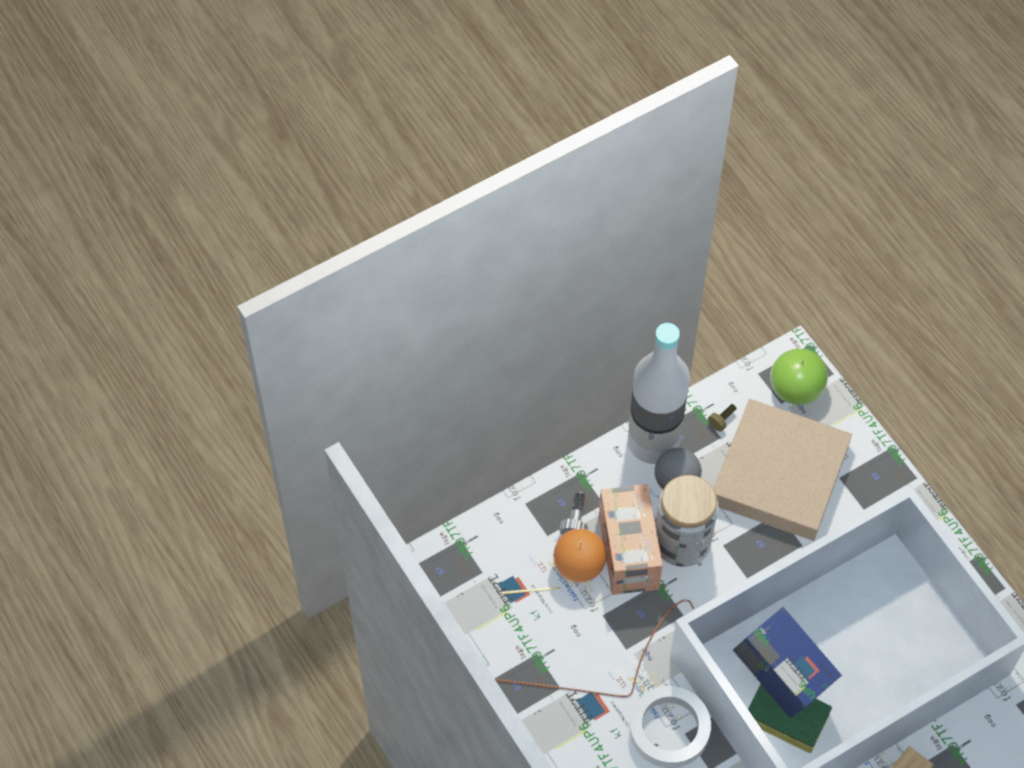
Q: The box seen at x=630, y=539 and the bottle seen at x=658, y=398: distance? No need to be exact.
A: 0.2 m.
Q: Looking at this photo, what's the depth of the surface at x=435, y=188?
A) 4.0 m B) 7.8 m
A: A
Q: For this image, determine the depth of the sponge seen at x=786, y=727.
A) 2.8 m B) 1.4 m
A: A
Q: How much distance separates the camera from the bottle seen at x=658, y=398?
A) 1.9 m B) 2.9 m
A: B
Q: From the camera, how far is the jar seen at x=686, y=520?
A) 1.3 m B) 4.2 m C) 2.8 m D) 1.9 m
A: C
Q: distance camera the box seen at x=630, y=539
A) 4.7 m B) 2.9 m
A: B
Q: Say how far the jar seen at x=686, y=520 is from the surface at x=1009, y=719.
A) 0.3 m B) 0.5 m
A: B
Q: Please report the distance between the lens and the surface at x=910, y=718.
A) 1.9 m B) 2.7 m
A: B
